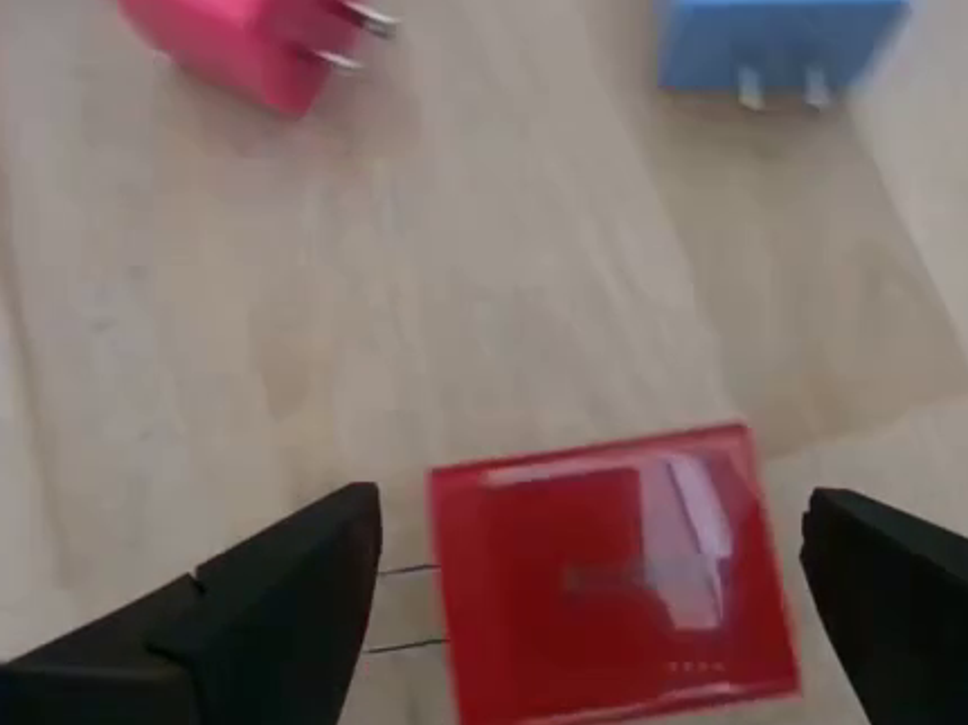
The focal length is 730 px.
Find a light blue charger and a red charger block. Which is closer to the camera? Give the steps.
Light blue charger: at (766, 34), depth ≈ 14.2 cm
Red charger block: at (615, 615), depth ≈ 11.6 cm
Compare the depths: 11.6 < 14.2
Closer: red charger block
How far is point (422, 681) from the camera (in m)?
0.14
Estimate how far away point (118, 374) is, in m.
0.15
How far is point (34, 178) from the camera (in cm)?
16.3
